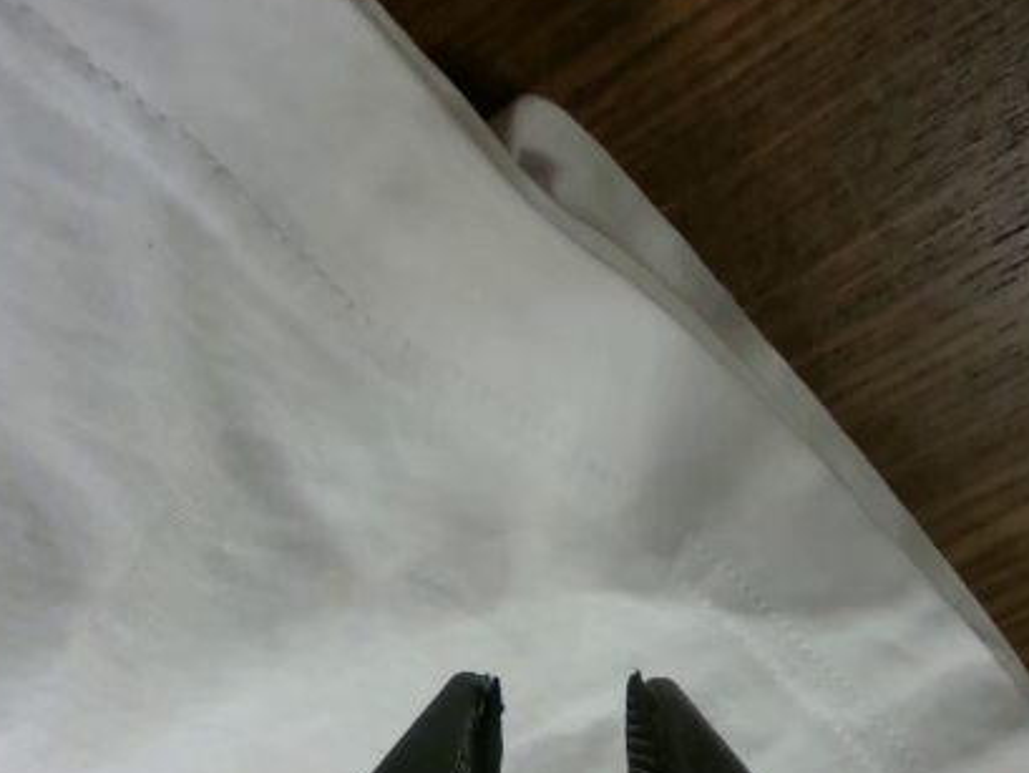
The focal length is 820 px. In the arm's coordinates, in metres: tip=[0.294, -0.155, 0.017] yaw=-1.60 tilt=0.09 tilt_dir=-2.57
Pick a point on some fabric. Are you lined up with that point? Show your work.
Fabric: pixel (265, 436)
Spot straight below the gripper: (554, 574)
Gap right in the picture: about -0.038 m
Gap up in the picture: about 0.023 m
Picture right, in the arm's axes = (cos(yaw), sin(yaw)) = (cos(-1.60), sin(-1.60)) = (-0.029, -1.000)
Picture up, in the arm's axes = (-sin(yaw), cos(yaw)) = (1.000, -0.029)
Move = gap right * picture right + gap up * picture up = -0.038 * (-0.029, -1.000) + 0.023 * (1.000, -0.029) = (0.024, 0.037) m
New position = tip + move = (0.294, -0.155) + (0.024, 0.037) = (0.318, -0.118) m
Length of the move = sqrt(0.024^2 + 0.037^2) = 0.044 m
Lined up (within 0.02 m)? 0.044 >= 0.02, so no
